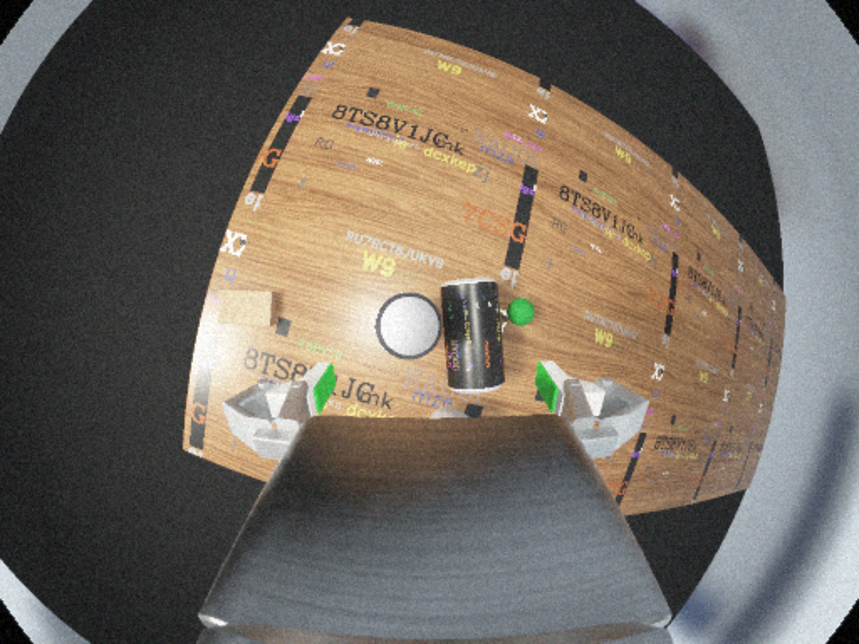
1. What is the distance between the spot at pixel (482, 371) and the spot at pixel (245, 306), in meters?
0.28
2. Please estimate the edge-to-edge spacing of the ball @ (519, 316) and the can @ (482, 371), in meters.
0.02
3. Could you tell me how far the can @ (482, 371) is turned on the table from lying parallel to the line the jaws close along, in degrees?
85
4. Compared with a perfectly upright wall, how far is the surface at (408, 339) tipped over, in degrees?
90
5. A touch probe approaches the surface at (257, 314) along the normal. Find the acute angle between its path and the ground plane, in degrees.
90
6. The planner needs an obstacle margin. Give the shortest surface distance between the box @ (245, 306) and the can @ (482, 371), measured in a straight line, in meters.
0.19
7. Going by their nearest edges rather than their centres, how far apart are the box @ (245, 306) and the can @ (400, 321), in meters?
0.12
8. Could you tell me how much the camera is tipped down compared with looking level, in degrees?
79
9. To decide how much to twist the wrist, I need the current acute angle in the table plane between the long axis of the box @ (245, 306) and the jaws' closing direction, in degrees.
3
